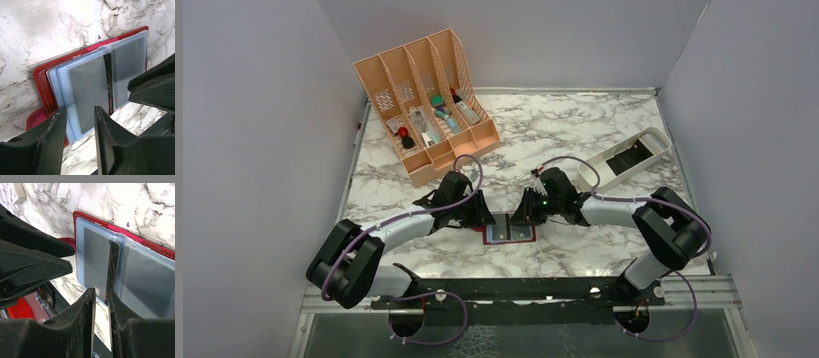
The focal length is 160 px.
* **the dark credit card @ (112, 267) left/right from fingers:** Right 1.1 cm.
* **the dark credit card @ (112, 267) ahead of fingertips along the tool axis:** 2.5 cm.
